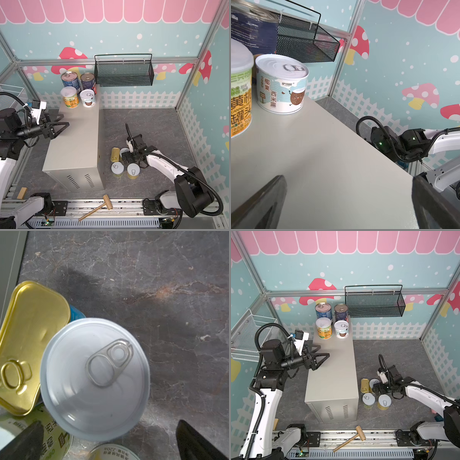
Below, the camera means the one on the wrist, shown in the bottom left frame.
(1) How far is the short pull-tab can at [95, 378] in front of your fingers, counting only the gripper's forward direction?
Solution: 1.2cm.
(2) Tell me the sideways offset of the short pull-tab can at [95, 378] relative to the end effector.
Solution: Left 0.8cm.
